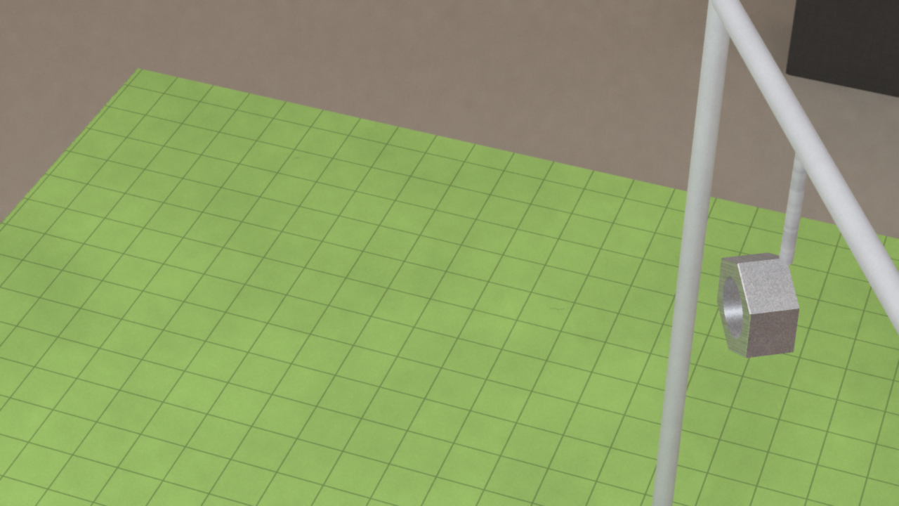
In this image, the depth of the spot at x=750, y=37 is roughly fifty-two centimetres.
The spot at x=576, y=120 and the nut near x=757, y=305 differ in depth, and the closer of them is the nut near x=757, y=305.
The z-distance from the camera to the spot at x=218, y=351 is eighty-five centimetres.
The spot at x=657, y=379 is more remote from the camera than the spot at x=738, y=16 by thirty-one centimetres.
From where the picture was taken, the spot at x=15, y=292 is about eighty-eight centimetres away.
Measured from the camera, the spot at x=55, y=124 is two hundred thirty-one centimetres away.
